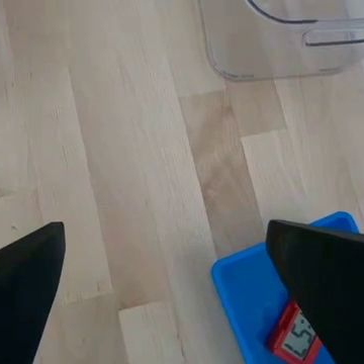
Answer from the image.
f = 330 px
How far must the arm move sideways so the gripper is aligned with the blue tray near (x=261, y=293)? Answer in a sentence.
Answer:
The left/right gap between the gripper fingers and the blue tray near (x=261, y=293) measures 9.4 centimetres to the right.
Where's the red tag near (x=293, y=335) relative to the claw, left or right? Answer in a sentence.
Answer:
The side of the gripper that the red tag near (x=293, y=335) is on is the right.
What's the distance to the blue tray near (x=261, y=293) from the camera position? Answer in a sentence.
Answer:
From the viewpoint of this photo, the blue tray near (x=261, y=293) is 28.2 centimetres away.
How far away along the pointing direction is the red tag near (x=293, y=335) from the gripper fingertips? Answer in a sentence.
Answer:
The along-axis distance from the fingertips to the red tag near (x=293, y=335) works out to 11.0 centimetres.
